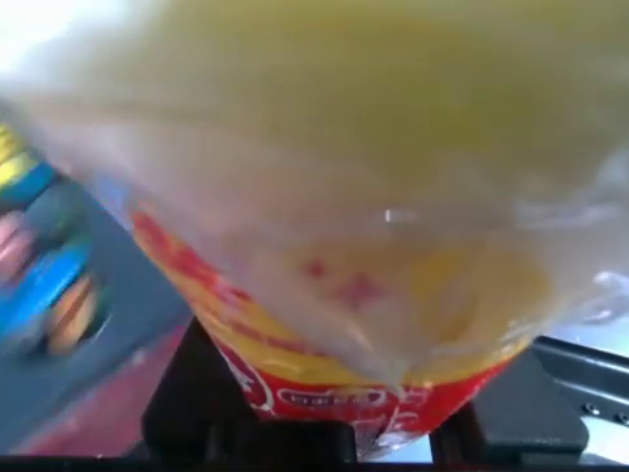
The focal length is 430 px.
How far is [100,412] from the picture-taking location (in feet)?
0.700

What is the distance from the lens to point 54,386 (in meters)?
0.210

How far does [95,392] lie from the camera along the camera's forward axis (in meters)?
0.215

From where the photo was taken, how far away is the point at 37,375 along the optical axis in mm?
212

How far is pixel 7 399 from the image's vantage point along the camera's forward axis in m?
0.202

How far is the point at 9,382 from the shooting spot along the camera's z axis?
0.676 feet

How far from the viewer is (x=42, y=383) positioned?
0.686 ft

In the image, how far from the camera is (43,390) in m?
0.208
